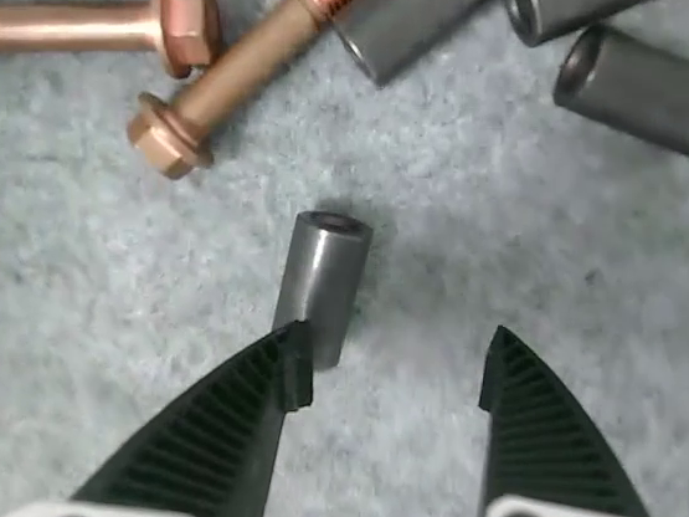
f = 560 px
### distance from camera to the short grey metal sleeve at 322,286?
128mm.

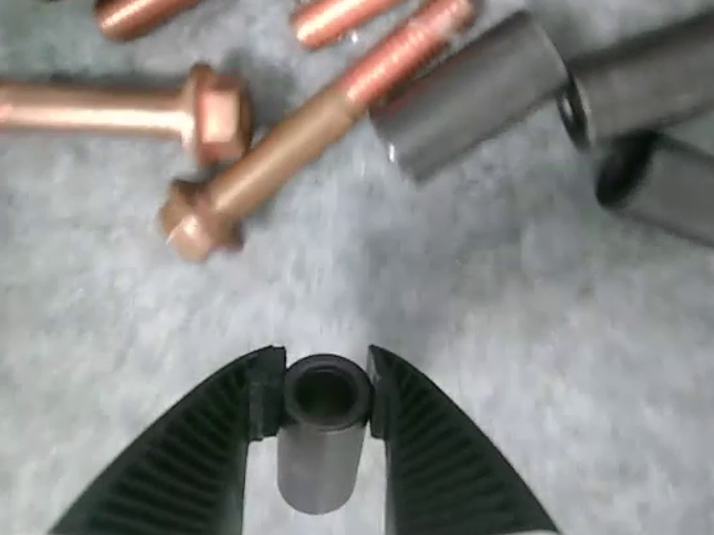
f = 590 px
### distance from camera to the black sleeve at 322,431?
115mm.

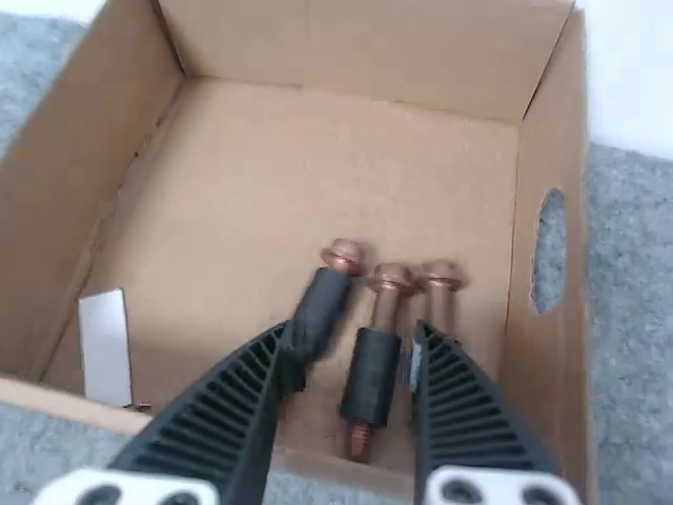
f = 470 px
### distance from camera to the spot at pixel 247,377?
107mm.

